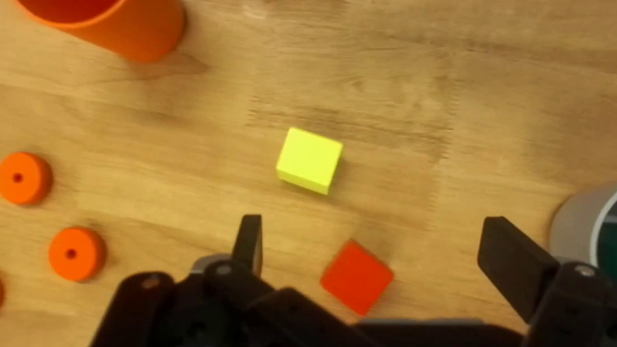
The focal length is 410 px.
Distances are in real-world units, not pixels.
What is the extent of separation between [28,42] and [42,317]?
199mm

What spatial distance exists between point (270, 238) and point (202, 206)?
52 millimetres

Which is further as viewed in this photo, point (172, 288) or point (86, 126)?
point (86, 126)

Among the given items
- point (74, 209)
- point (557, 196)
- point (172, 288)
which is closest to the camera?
point (172, 288)

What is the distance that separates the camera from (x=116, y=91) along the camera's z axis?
0.287 m

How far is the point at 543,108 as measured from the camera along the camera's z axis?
26.8 cm

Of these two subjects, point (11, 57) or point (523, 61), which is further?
point (11, 57)

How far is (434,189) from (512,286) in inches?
5.28

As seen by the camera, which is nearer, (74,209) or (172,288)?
(172,288)

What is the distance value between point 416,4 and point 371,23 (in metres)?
0.032

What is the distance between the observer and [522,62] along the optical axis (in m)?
0.270

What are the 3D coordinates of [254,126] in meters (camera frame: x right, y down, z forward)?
(-0.037, -0.032, 0.279)

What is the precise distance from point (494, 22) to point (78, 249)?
0.314m

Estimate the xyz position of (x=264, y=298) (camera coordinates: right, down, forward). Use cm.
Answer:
(-1.0, 2.9, 9.4)

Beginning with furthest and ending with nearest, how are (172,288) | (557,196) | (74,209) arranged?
1. (74,209)
2. (557,196)
3. (172,288)

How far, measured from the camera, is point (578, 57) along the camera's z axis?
0.879ft

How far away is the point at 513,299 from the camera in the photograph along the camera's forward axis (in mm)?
138

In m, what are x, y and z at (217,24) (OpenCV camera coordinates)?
(-0.063, -0.104, 0.284)

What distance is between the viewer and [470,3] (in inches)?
10.78

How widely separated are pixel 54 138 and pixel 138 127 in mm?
63

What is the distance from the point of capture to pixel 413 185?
27.0cm

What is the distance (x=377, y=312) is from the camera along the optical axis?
0.268m

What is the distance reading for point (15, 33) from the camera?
0.294 meters
